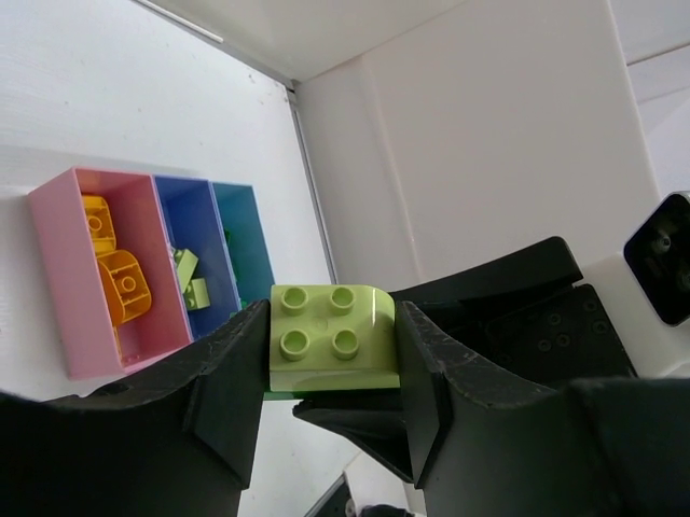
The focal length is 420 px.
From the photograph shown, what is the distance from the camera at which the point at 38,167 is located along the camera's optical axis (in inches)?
14.67

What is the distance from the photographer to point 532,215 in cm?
72.2

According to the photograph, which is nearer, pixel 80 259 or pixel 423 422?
pixel 423 422

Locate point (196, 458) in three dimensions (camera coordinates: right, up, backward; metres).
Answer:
(-0.027, -0.035, -0.076)

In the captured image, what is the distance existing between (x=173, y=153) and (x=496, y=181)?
0.527 metres

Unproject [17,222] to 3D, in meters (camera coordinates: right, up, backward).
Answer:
(-0.275, 0.035, -0.348)

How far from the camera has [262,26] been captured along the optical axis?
678mm

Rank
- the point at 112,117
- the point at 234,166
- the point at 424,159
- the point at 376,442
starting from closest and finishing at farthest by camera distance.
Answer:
1. the point at 376,442
2. the point at 112,117
3. the point at 234,166
4. the point at 424,159

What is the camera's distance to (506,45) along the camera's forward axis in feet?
2.357

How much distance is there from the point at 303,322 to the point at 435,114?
0.725m

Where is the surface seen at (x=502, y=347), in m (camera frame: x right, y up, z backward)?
(0.071, -0.038, -0.192)

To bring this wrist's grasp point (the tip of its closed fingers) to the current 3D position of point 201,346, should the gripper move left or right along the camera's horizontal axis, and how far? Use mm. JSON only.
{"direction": "left", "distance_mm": 29}

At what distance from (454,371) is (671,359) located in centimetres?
13.2

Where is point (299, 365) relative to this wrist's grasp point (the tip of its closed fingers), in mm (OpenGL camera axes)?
(-9, -15, 19)

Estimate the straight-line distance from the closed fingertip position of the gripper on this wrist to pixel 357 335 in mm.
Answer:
18

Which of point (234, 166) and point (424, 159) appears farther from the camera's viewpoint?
point (424, 159)

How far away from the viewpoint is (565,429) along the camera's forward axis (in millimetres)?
39

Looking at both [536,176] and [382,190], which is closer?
[536,176]

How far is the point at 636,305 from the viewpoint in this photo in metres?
0.172

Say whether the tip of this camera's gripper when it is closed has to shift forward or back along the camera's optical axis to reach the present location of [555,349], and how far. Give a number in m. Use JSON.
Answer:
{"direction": "forward", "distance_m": 0.030}

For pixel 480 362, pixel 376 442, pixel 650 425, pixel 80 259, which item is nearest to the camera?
pixel 650 425

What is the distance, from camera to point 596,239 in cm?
68.5

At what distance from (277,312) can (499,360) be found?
0.356ft

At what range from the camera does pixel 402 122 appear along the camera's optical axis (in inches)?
31.62

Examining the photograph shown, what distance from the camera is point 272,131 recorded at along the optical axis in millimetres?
733

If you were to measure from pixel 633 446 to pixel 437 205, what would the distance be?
0.780m

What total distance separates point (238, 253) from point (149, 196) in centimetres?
16.4
